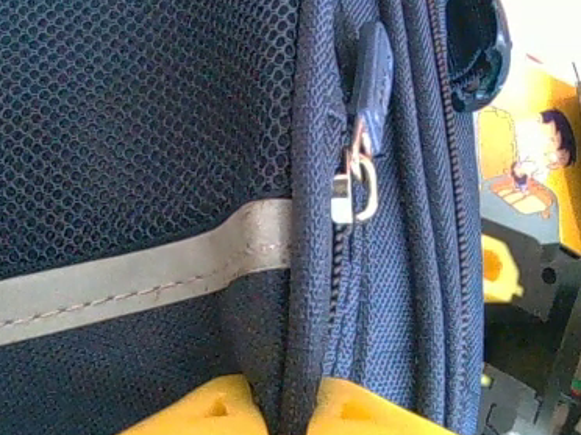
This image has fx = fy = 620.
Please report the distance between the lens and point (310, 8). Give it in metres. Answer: 0.091 meters
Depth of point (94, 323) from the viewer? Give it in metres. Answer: 0.100 meters
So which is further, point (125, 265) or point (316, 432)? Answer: point (125, 265)
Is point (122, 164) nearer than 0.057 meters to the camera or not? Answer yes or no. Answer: no
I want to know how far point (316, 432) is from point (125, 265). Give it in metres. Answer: 0.043 meters
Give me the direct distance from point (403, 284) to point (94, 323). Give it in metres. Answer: 0.052 meters
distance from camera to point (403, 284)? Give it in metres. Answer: 0.106 meters
